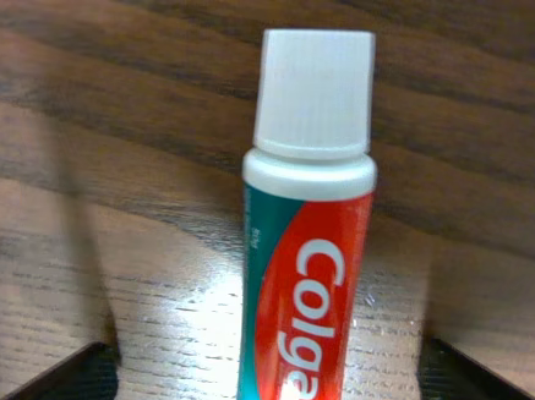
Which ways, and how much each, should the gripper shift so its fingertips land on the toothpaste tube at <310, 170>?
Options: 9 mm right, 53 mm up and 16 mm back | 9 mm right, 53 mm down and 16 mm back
9 mm right, 53 mm up and 16 mm back
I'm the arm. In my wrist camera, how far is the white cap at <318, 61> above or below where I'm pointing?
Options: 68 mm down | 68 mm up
68 mm up
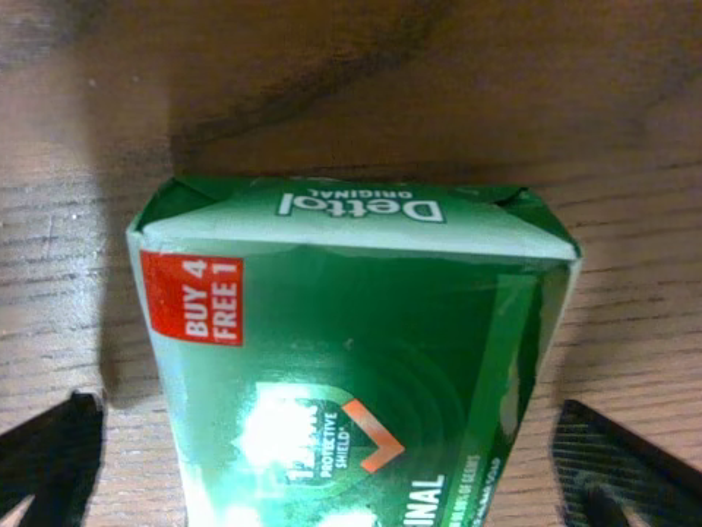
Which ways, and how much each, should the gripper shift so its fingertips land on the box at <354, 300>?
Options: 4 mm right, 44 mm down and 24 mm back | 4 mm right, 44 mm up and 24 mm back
4 mm right, 44 mm up and 24 mm back
